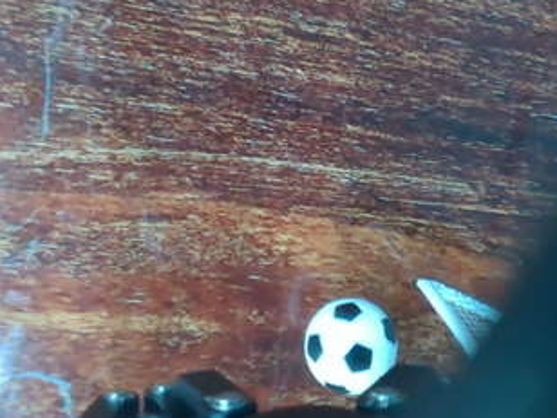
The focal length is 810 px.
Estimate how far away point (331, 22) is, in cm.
29.7
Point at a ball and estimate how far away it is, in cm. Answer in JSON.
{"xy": [353, 344], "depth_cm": 29.9}
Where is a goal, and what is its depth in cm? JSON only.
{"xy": [463, 313], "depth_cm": 34.3}
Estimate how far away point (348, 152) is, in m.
0.31
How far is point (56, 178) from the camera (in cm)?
29.0
